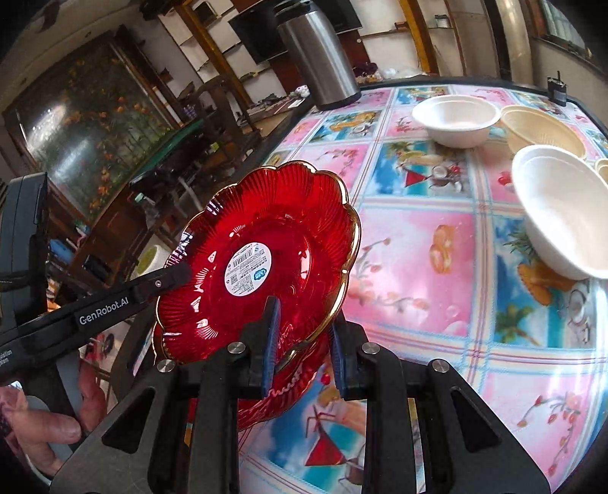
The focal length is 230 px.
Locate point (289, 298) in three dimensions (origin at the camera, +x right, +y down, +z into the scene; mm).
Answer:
(-7, 30, 138)

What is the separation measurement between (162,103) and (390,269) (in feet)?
11.900

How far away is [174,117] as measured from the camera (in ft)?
8.668

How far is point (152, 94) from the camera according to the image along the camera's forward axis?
2226mm

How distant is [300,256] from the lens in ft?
0.488

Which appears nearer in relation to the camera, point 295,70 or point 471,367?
point 471,367

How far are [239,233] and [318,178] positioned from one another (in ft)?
0.262

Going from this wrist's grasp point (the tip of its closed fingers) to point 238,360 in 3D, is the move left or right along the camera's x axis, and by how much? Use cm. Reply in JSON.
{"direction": "left", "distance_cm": 2.2}

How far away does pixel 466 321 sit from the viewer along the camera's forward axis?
0.140m

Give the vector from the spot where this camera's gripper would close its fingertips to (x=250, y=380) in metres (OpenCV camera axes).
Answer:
(-0.017, 0.006, -0.063)

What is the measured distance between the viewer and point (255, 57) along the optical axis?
1901 millimetres

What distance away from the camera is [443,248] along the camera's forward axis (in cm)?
18.4

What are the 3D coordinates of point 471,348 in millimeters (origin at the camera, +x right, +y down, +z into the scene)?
(124, 72, 126)

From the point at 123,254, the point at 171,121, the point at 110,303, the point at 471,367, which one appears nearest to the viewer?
the point at 110,303

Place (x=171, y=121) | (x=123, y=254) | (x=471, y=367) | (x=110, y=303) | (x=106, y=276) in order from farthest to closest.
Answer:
1. (x=171, y=121)
2. (x=123, y=254)
3. (x=106, y=276)
4. (x=471, y=367)
5. (x=110, y=303)

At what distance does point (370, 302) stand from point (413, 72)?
228.0cm

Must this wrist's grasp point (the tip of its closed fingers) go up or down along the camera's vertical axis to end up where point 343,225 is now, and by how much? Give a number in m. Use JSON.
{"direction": "up", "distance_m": 0.049}

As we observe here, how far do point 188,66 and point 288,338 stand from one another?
12.134 feet

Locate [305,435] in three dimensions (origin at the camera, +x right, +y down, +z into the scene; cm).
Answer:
(0.3, 14.3, 13.8)

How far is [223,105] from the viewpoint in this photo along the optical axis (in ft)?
3.784

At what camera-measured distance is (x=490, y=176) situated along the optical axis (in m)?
0.196

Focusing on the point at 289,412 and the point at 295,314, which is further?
the point at 289,412

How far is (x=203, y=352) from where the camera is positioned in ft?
0.468

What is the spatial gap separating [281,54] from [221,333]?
2.746m

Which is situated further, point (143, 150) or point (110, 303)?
point (143, 150)

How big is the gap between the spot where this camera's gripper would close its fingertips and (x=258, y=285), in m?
0.041

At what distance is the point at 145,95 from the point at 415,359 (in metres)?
3.691
